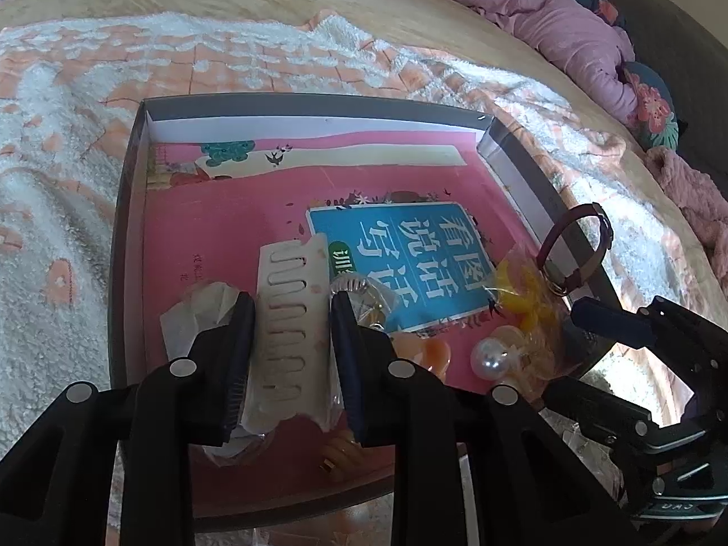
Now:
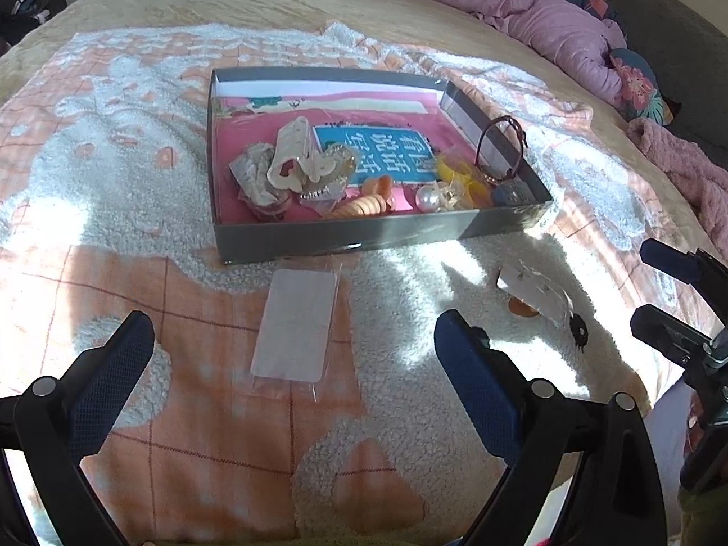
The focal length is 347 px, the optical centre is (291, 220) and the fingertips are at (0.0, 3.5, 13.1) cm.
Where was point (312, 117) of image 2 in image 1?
[306, 188]
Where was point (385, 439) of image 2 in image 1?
out of view
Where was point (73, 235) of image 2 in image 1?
out of view
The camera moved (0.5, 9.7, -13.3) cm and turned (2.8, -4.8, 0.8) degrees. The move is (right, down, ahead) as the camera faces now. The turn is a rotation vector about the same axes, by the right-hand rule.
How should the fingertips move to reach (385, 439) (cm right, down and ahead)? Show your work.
Match in image 1: out of view, so can't triangulate
Depth by eye ≈ 15.8 cm
Right of the camera ≈ 5.1 cm
Down from the camera ≈ 12.0 cm
Offset = (right, down, depth) − fingertips = (5.1, 12.0, 15.8) − (0.0, 3.5, 13.1) = (5.1, 8.5, 2.7) cm
Would the fingertips close on that exact spot? no
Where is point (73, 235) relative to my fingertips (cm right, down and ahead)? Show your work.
Match in image 1: out of view, so can't triangulate
Depth by eye ≈ 21.8 cm
Right of the camera ≈ -16.0 cm
Down from the camera ≈ 1.1 cm
Offset = (right, down, depth) − fingertips = (-16.0, 1.1, 21.8) − (0.0, 3.5, 13.1) = (-16.0, -2.4, 8.7) cm
Would the fingertips close on that exact spot? no
